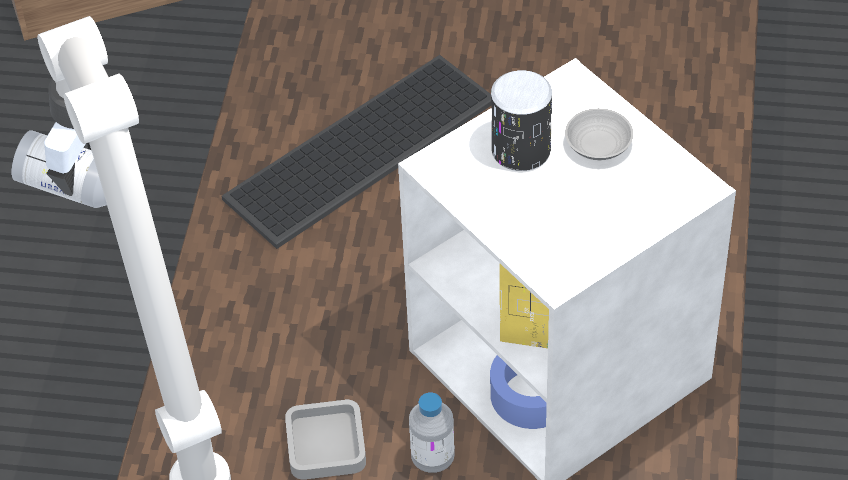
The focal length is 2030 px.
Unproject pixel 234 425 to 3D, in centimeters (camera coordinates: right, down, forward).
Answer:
(-25.7, 25.2, 275.1)

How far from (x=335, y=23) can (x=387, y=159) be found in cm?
32.7

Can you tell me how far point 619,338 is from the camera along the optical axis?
8.288ft

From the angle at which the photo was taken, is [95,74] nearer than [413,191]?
Yes

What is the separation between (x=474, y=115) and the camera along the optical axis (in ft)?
10.193

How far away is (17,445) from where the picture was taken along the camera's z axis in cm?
349.2

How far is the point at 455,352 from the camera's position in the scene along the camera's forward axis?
2.809 meters

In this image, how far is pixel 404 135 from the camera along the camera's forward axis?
3.068 meters

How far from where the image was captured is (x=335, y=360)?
9.243 ft

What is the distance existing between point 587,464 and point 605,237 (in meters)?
0.392

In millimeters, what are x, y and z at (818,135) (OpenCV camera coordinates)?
(760, -201, 3904)

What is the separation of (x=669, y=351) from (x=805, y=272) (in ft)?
3.652

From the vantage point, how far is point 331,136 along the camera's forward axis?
307.1cm

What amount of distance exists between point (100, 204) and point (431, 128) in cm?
64.4

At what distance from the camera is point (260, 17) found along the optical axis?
3.270 meters

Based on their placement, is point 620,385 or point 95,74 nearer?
point 95,74

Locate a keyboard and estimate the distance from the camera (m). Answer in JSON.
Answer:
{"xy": [357, 151], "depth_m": 3.049}

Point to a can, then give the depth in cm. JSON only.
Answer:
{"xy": [521, 120], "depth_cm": 244.1}

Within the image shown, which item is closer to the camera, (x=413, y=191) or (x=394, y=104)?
(x=413, y=191)
